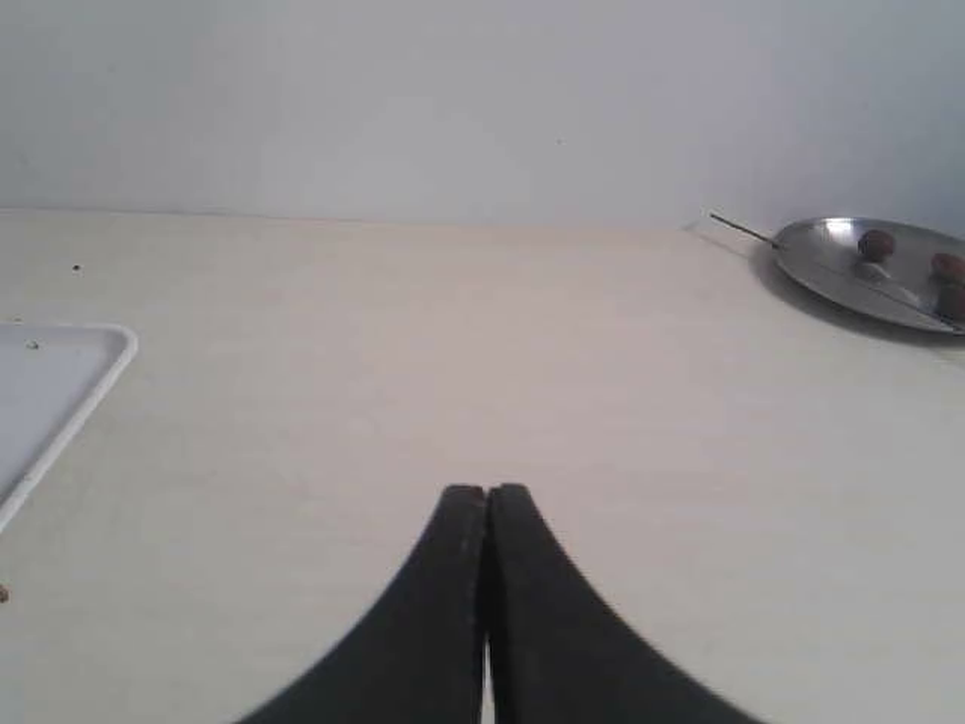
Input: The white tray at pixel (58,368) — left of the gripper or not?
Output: Yes.
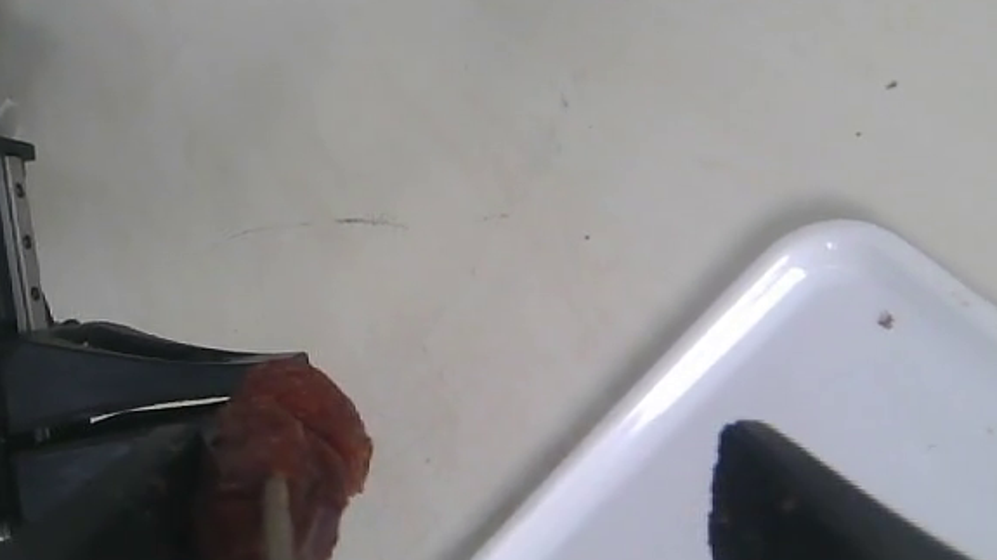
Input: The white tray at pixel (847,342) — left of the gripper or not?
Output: No.
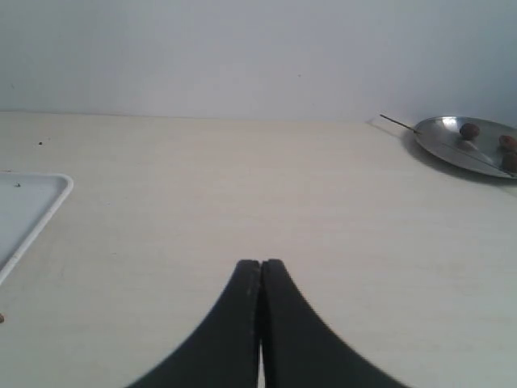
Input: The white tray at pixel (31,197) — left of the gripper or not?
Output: Yes.
